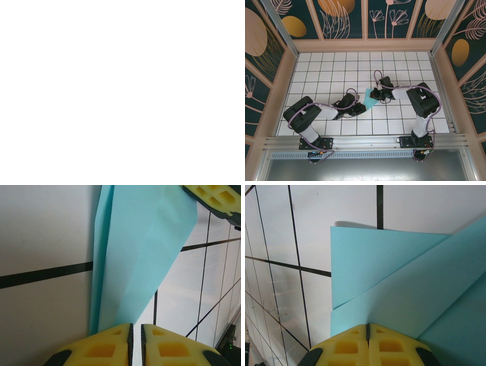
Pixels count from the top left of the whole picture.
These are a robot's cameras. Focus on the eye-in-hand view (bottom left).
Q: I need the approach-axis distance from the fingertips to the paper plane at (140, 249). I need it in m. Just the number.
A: 0.027
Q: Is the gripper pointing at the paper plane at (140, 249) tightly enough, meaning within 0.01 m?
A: no
